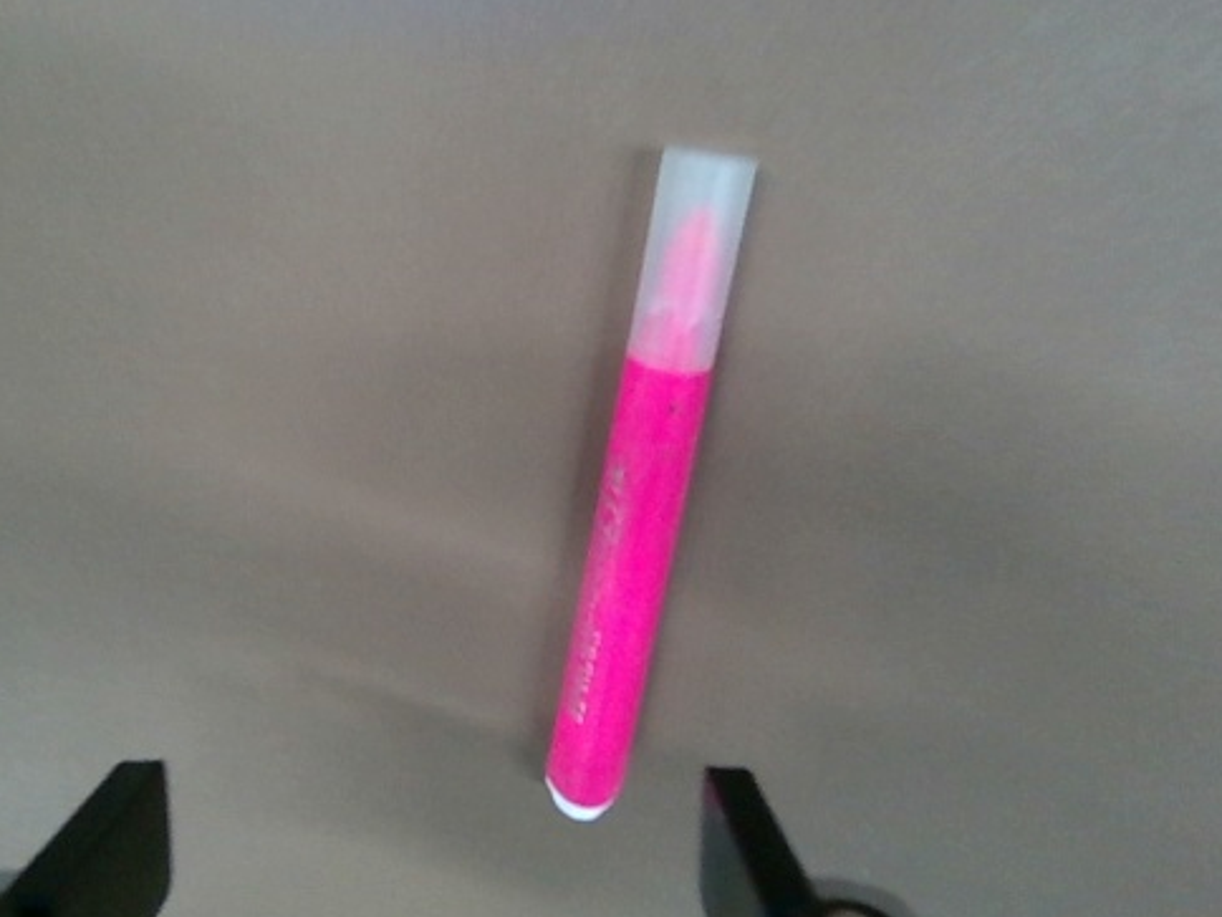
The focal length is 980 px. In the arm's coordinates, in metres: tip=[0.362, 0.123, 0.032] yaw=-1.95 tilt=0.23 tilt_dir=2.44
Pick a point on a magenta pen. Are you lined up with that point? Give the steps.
Magenta pen: pixel (700, 193)
Where the gripper would land: (468, 665)
Gap right in the image ≈ 0.040 m
Gap up in the image ≈ 0.096 m
Image right, in the arm's axes = (cos(yaw), sin(yaw)) = (cos(-1.95), sin(-1.95)) = (-0.370, -0.929)
Image up, in the arm's axes = (-sin(yaw), cos(yaw)) = (0.929, -0.370)
Move = gap right × image right + gap up × image up = 0.040 × (-0.370, -0.929) + 0.096 × (0.929, -0.370) = (0.074, -0.073) m
Goal = tip + move = (0.362, 0.123) + (0.074, -0.073) = (0.436, 0.050) m
Length of the move = √(0.074² + (-0.073)²) = 0.104 m
Lined up (within 0.02 m)? 0.104 ≥ 0.02, so no
